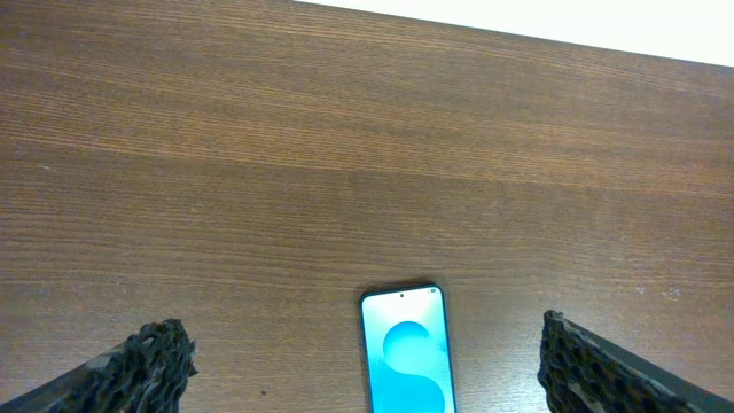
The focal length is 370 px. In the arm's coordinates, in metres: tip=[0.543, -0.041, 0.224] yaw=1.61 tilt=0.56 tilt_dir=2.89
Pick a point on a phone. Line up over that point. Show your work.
Phone: pixel (404, 313)
Where the gripper would land: (318, 267)
Offset right in the picture ≈ 0.074 m
Offset up in the picture ≈ -0.040 m
Picture right, in the arm's axes = (cos(yaw), sin(yaw)) = (cos(1.61), sin(1.61)) = (-0.039, 0.999)
Picture up, in the arm's axes = (-sin(yaw), cos(yaw)) = (-0.999, -0.039)
Move = offset right × picture right + offset up × picture up = 0.074 × (-0.039, 0.999) + (-0.040) × (-0.999, -0.039) = (0.037, 0.075) m
Target = tip + move = (0.543, -0.041) + (0.037, 0.075) = (0.580, 0.034) m
Distance to move = √(0.037² + 0.075²) = 0.084 m
Lined up before moving (within 0.02 m)? 0.084 ≥ 0.02, so no
